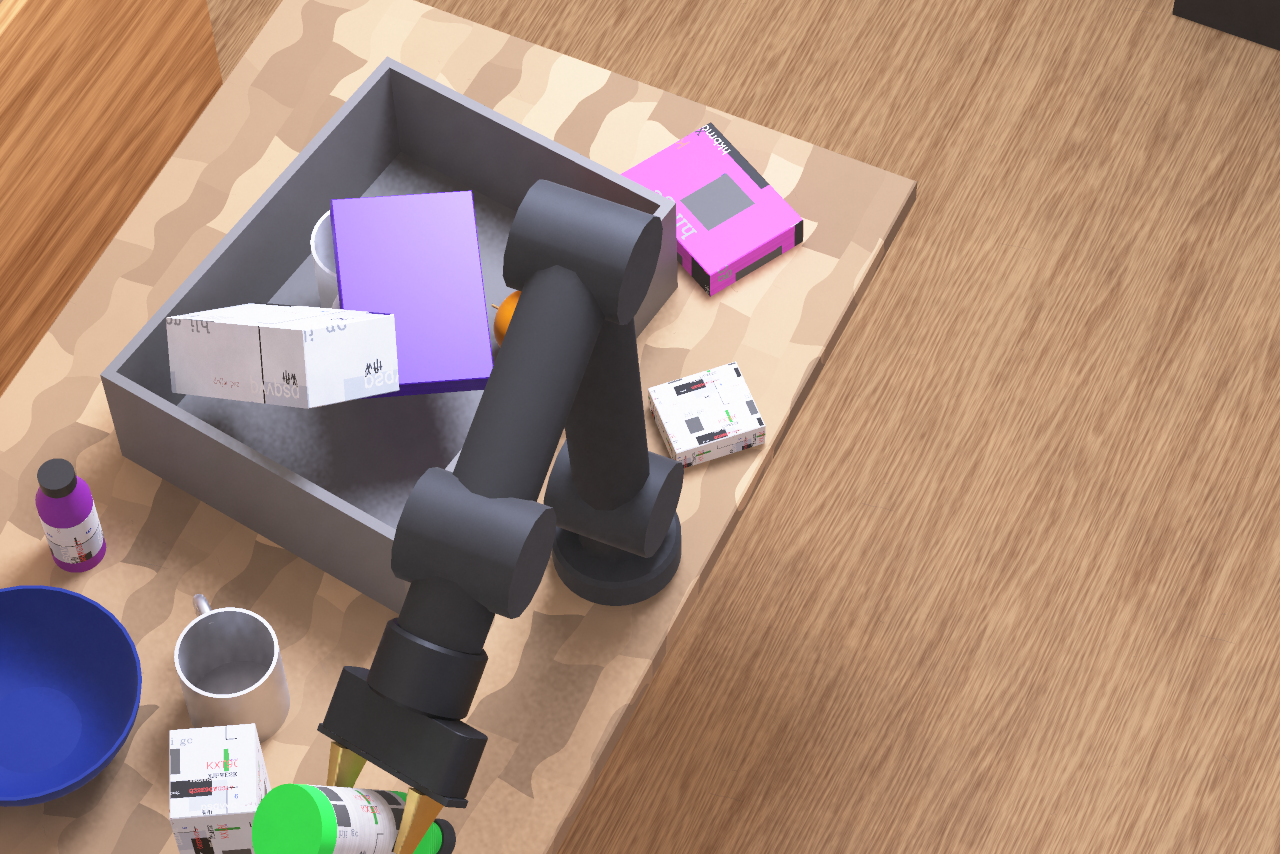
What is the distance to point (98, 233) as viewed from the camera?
323.9cm

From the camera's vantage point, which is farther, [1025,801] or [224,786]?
[1025,801]

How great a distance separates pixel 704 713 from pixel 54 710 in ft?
3.183

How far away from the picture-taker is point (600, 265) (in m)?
2.322

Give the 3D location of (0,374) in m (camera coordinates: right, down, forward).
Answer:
(-0.605, -0.050, 3.154)

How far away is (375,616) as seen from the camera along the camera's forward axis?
2725 mm

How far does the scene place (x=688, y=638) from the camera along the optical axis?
353.4 cm

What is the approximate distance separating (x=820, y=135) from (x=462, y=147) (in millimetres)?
1057

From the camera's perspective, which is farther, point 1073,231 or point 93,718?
point 1073,231

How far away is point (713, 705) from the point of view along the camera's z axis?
3488 mm

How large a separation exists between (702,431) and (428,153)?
1.273 feet

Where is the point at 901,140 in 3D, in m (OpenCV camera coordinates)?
(0.306, -0.335, 3.902)

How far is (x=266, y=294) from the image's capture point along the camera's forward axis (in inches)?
113.85

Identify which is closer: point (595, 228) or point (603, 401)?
point (595, 228)

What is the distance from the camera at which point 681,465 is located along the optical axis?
8.770 ft

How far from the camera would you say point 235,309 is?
2747mm

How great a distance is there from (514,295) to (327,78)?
35.0 cm
